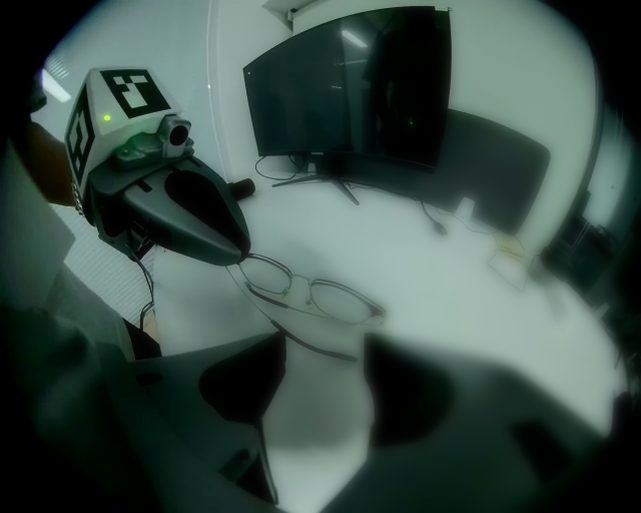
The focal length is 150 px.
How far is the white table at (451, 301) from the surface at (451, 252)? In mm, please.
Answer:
114 millimetres
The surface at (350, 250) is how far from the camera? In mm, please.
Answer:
239 millimetres
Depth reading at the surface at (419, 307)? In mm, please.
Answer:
159 millimetres
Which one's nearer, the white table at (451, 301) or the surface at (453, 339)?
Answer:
The surface at (453, 339)
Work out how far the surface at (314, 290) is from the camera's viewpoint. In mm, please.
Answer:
186 millimetres
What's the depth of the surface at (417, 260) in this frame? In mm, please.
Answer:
217 millimetres
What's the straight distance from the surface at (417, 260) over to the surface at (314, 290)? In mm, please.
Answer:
165 millimetres
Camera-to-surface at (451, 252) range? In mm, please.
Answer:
227 millimetres
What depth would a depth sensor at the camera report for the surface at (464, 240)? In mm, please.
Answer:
254 millimetres
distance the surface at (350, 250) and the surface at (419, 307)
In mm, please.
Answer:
128 millimetres
